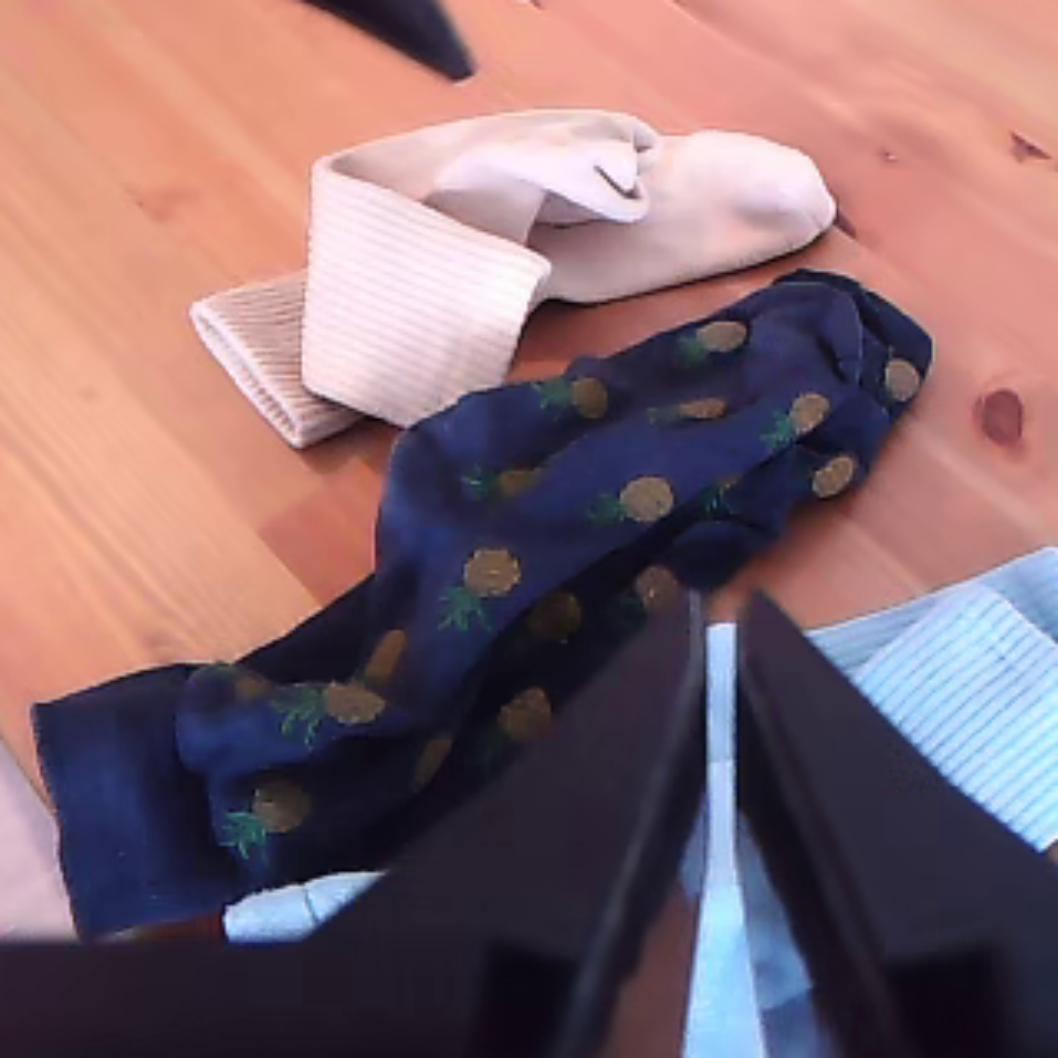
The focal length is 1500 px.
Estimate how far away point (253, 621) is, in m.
0.436
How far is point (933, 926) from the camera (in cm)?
7.8
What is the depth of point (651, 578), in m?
0.424
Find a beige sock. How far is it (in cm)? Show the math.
Position in the image: (456, 223)
Endpoints: (219, 359), (717, 133)
Apparent size = √((717 - 219)² + (359 - 133)²) = 547 px
Actual size ≈ 18.7 cm
Depth = focal length · actual size / apparent size = 1500 · 18.7 / 547 = 51.3 cm
